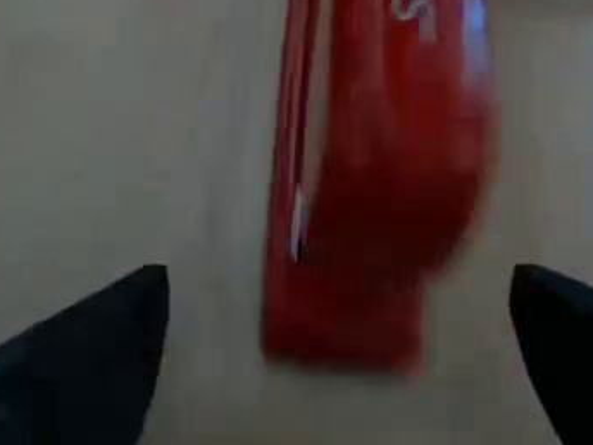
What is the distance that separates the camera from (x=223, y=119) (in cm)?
16.5

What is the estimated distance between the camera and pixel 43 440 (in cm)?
6.2

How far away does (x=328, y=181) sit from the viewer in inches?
3.62

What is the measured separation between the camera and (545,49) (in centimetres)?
19.1

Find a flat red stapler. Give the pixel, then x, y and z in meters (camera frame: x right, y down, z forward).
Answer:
(381, 121), at (0.013, -0.016, 0.086)

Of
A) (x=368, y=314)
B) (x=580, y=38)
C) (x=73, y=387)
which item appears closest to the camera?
(x=73, y=387)

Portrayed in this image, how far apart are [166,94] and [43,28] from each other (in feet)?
0.146

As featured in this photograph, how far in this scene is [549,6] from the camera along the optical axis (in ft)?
0.652

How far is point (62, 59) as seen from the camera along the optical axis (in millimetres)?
165

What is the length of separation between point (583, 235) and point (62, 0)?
0.176 m

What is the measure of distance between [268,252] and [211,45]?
0.231 feet

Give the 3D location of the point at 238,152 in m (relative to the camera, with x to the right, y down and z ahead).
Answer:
(-0.017, -0.020, 0.162)

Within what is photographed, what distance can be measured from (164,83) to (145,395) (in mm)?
102

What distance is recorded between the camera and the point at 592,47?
19.4 centimetres

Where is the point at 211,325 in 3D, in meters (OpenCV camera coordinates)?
(-0.022, 0.026, 0.144)

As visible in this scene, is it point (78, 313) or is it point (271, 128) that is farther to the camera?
point (271, 128)

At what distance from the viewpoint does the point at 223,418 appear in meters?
0.137

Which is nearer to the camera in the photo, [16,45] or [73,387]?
[73,387]
